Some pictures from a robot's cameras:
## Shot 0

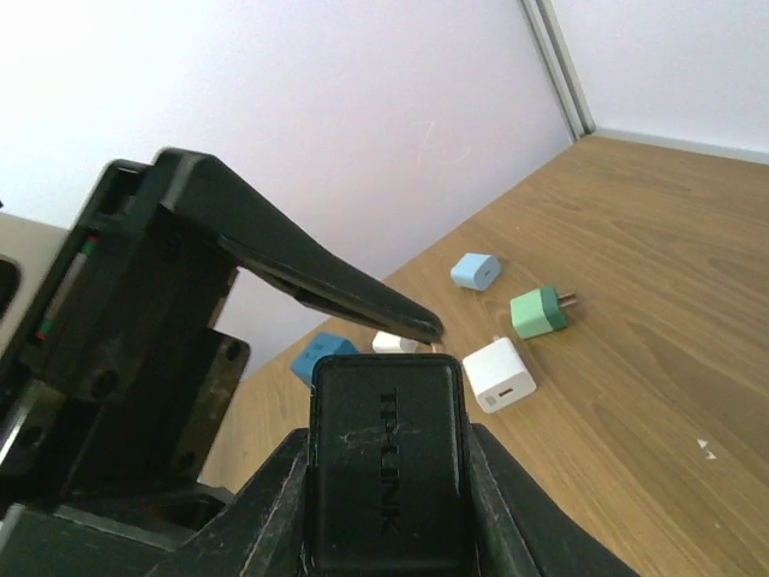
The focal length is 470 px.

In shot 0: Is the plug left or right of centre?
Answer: right
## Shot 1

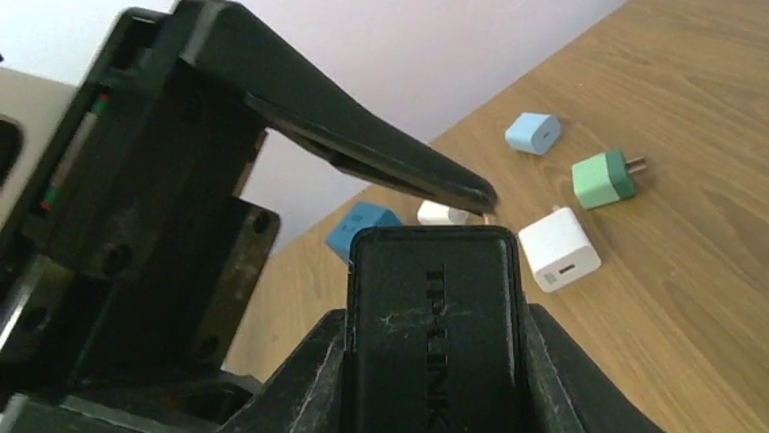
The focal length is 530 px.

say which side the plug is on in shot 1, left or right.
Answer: right
